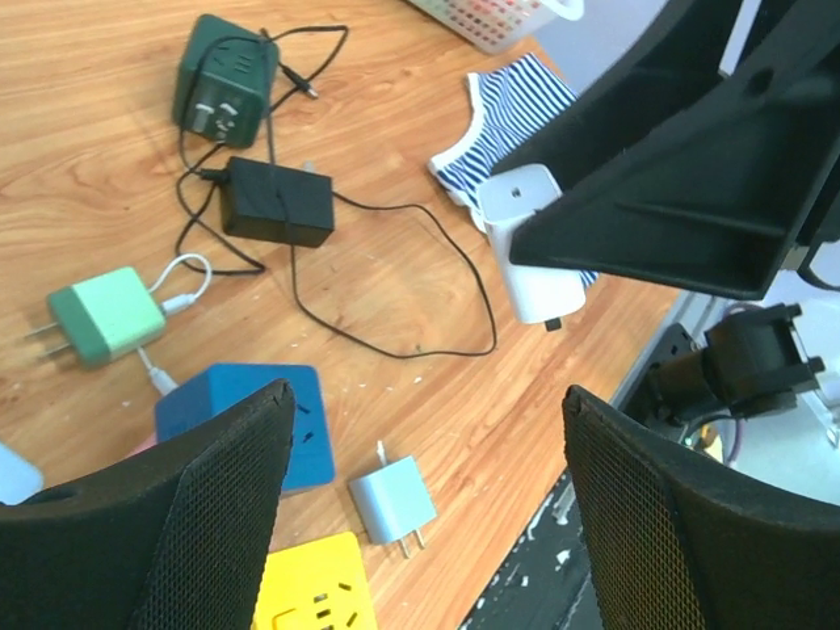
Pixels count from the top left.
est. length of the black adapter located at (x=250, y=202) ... 7.4 cm
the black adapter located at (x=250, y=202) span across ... 5.1 cm
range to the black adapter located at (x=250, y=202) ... 36.6 cm
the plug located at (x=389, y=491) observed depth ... 34.4 cm
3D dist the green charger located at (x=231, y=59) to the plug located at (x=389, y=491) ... 29.1 cm
